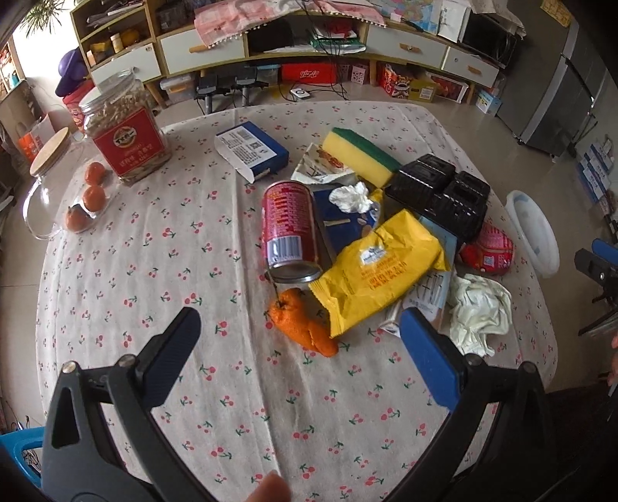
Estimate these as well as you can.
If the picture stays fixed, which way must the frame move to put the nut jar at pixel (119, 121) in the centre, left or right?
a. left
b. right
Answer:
a
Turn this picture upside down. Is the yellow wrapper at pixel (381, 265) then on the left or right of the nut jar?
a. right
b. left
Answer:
b
